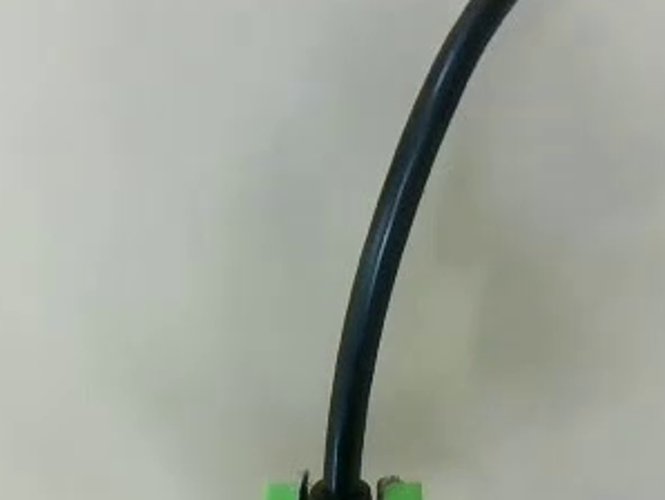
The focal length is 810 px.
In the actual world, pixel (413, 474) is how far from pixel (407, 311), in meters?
It's about 0.048 meters.
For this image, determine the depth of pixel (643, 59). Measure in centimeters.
Maybe 19.5 centimeters.
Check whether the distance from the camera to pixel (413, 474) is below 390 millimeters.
Yes
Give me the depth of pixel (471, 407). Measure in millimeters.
The depth is 216 millimeters.
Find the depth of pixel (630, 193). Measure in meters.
Maybe 0.201 meters.
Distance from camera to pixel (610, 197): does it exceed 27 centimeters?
No
